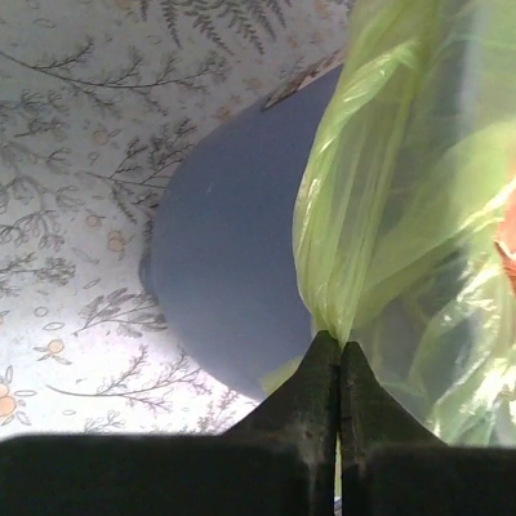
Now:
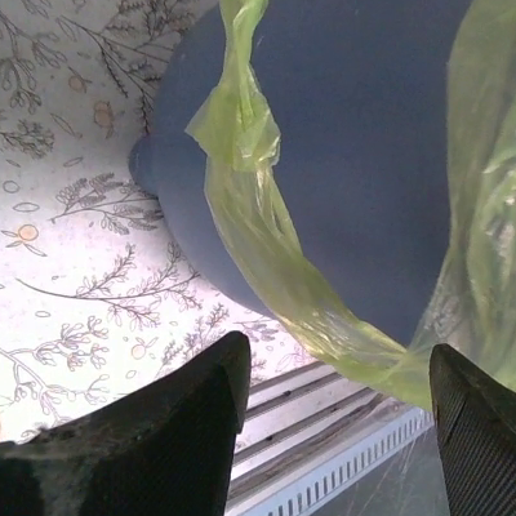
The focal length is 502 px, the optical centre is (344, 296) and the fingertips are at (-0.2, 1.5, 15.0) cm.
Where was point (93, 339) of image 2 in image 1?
[113, 430]
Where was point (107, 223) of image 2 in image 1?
[122, 330]
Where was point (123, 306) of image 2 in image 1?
[138, 399]
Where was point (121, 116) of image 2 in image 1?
[131, 240]
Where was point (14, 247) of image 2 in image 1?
[44, 359]
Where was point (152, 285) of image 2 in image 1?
[165, 378]
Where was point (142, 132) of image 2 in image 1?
[148, 250]
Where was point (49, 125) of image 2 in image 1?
[71, 258]
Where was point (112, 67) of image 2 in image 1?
[122, 202]
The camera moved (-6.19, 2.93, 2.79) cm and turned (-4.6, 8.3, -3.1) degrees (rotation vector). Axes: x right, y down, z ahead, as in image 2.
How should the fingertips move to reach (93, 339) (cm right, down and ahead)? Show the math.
In image 1: (113, 430)
Lens distortion: small
Corrected for the turn = (113, 430) rotated by (4.6, -8.3, 3.1) degrees = (17, 381)
Shift in x = 17 - 93 = -76 px
Pixels from centre = 17 - 344 = -327 px
Depth = (focal length * move right - pixels from centre * move ahead) / shift = (502 * (-6.19) - (-327) * 2.79) / (-76) = (-3107.38 - (-912.33)) / (-76) = -2195.05 / (-76) = 28.9 cm
Right of the camera ~ -14.6 cm
Down from the camera ~ 2.5 cm
Offset = (right, down, depth) - fingertips = (-14.6, 2.5, 28.9) - (-0.2, 1.5, 15.0) = (-14.4, 1.0, 13.9) cm
If I closed now, would that point be between the fingertips? no
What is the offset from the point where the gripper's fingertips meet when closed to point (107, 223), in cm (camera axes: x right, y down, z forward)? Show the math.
In image 1: (122, 330)
Lens distortion: small
Corrected for the turn = (122, 330) rotated by (4.6, -8.3, 3.1) degrees = (28, 276)
Shift in x = 28 - 107 = -79 px
Pixels from centre = 28 - 344 = -316 px
Depth = (focal length * move right - pixels from centre * move ahead) / shift = (502 * (-6.19) - (-316) * 2.79) / (-79) = (-3107.38 - (-881.64)) / (-79) = -2225.74 / (-79) = 28.2 cm
Right of the camera = (x - centre x) * depth / focal length = (107 - 344) * 28.2 / 502 = -13.3 cm
Down from the camera = (y - centre y) * depth / focal length = (223 - 296) * 28.2 / 502 = -4.1 cm
Offset = (right, down, depth) - fingertips = (-13.3, -4.1, 28.2) - (-0.2, 1.5, 15.0) = (-13.1, -5.6, 13.2) cm
If I closed now, would that point be between the fingertips? no
